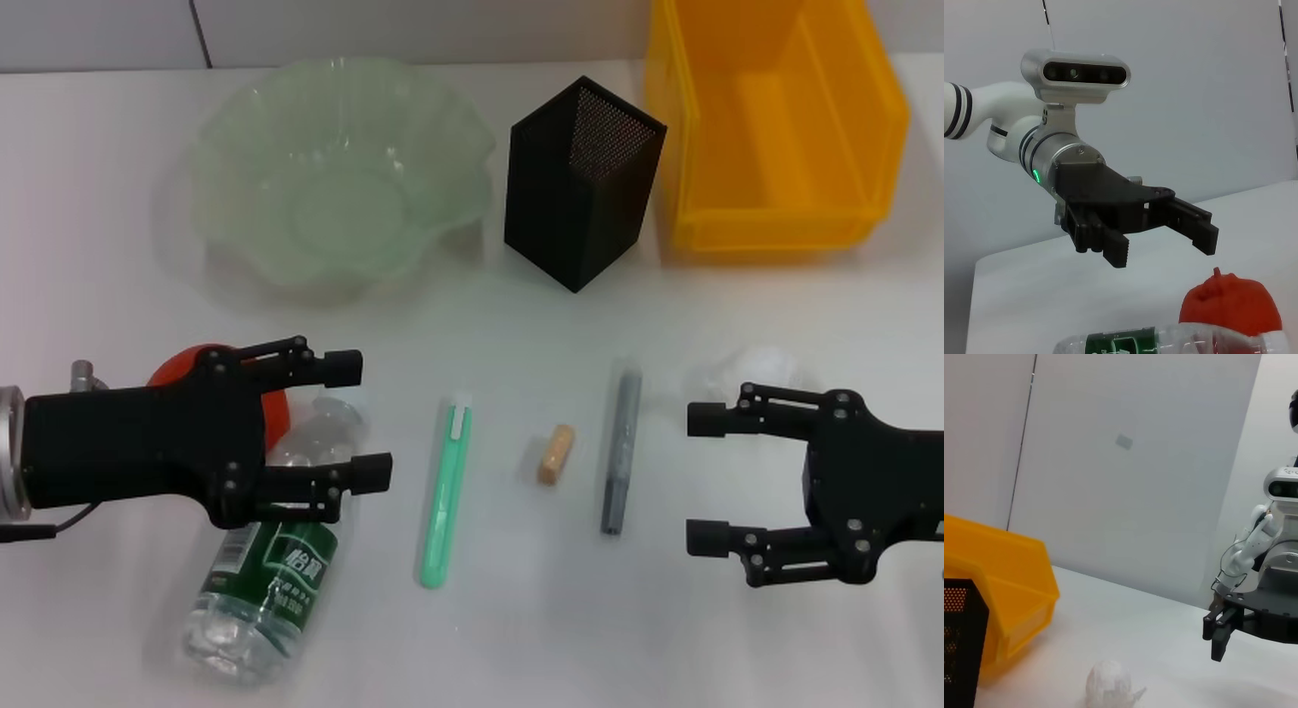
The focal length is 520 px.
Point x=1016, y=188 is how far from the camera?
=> Approximately 0.873 m.
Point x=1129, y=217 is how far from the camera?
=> Approximately 0.384 m.
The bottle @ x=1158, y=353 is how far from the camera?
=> Approximately 0.379 m.
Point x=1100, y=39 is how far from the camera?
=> Approximately 0.846 m.
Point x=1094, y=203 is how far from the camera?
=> Approximately 0.378 m.
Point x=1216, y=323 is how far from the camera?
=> Approximately 0.421 m.
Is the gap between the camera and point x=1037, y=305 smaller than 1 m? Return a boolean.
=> true
